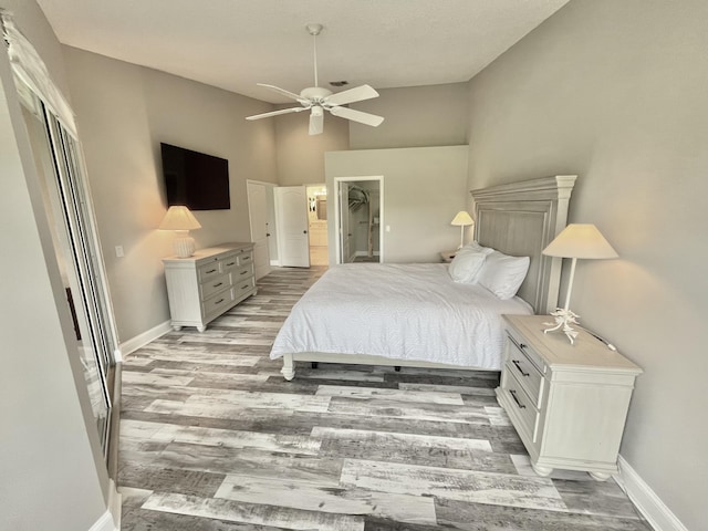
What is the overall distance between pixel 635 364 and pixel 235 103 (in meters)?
5.98

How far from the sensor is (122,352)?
3.23 m

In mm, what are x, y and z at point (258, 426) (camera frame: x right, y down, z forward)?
(-700, 1177, 2180)

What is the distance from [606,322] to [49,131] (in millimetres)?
3887

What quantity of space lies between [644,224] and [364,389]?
2.21m

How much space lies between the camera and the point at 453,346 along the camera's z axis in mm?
2447

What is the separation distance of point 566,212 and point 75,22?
4.30 metres

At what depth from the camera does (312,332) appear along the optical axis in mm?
2609

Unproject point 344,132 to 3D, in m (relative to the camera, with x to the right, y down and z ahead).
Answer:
(-0.20, -2.85, 6.38)

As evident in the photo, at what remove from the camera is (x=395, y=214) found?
16.8 ft

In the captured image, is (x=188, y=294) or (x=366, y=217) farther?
(x=366, y=217)

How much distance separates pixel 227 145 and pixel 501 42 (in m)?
4.17

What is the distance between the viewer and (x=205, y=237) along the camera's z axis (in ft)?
15.0

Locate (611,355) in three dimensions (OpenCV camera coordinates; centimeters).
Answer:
(144, 51, 167)

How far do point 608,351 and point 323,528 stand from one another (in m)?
1.83

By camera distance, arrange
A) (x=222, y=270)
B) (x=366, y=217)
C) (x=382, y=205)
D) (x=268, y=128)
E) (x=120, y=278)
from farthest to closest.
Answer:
(x=366, y=217), (x=268, y=128), (x=382, y=205), (x=222, y=270), (x=120, y=278)

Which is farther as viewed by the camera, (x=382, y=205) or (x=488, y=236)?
(x=382, y=205)

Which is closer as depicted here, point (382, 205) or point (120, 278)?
point (120, 278)

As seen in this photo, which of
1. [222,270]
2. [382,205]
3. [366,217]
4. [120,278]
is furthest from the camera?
[366,217]

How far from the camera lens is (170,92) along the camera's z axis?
388 centimetres

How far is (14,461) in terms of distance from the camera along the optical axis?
1118mm

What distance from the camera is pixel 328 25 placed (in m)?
2.80

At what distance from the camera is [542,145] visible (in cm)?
269
